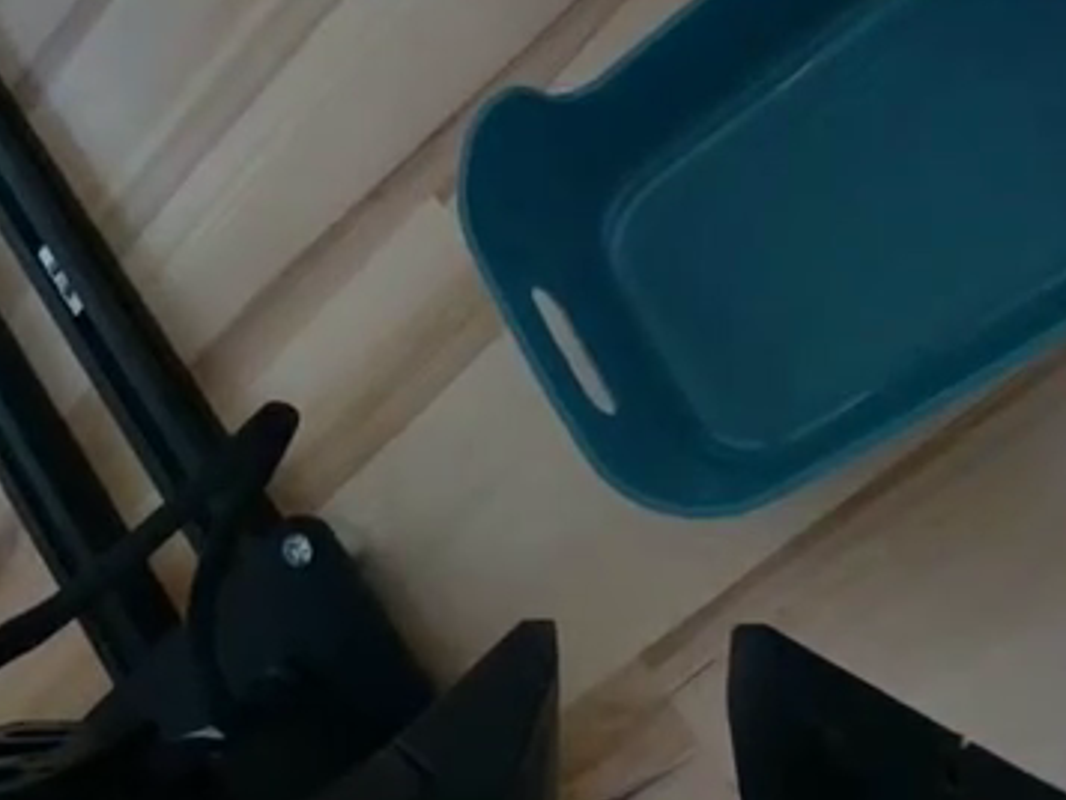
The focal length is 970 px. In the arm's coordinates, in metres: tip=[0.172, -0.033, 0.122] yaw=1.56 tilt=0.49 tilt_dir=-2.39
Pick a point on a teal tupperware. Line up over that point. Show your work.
Teal tupperware: pixel (912, 153)
Where the gripper would land: (794, 583)
Offset right in the image ≈ 0.029 m
Offset up in the image ≈ 0.100 m
Image right, in the arm's axes = (cos(yaw), sin(yaw)) = (cos(1.56), sin(1.56)) = (0.011, 1.000)
Image up, in the arm's axes = (-sin(yaw), cos(yaw)) = (-1.000, 0.011)
Move = offset right * image right + offset up * image up = 0.029 * (0.011, 1.000) + 0.100 * (-1.000, 0.011) = (-0.100, 0.030) m
New position = tip + move = (0.172, -0.033) + (-0.100, 0.030) = (0.072, -0.003) m
Distance to move = sqrt((-0.100)^2 + 0.030^2) = 0.104 m
Lined up already (within 0.02 m)? 0.104 >= 0.02, so no
